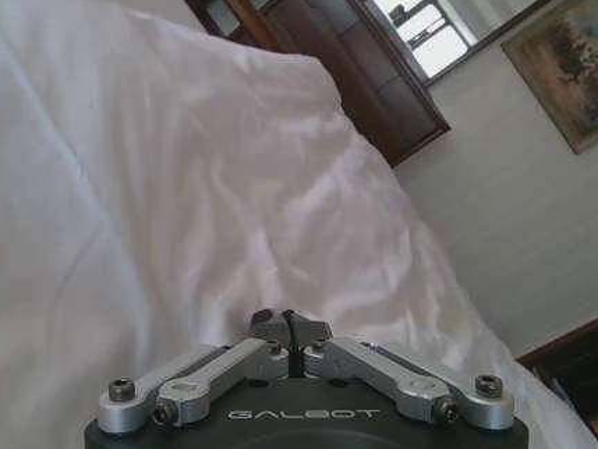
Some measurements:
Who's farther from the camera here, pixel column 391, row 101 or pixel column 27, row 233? When pixel column 391, row 101 and pixel column 27, row 233 are compared by camera distance, the farther is pixel column 391, row 101.
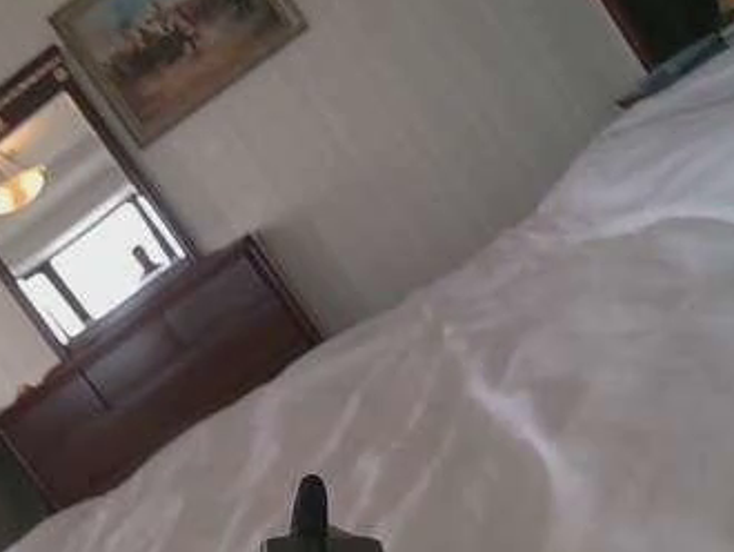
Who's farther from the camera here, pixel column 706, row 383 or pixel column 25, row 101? When pixel column 706, row 383 and pixel column 25, row 101 are compared by camera distance, the farther is pixel column 25, row 101.
